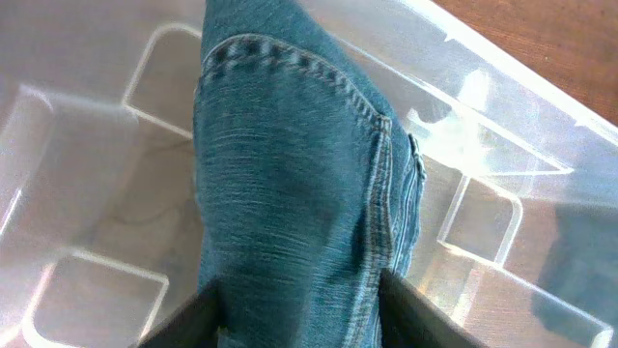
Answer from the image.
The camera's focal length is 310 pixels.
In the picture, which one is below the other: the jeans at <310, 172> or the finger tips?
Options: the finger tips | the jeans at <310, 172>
the finger tips

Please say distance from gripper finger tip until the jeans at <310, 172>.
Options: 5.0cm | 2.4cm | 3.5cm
3.5cm

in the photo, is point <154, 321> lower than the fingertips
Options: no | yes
yes

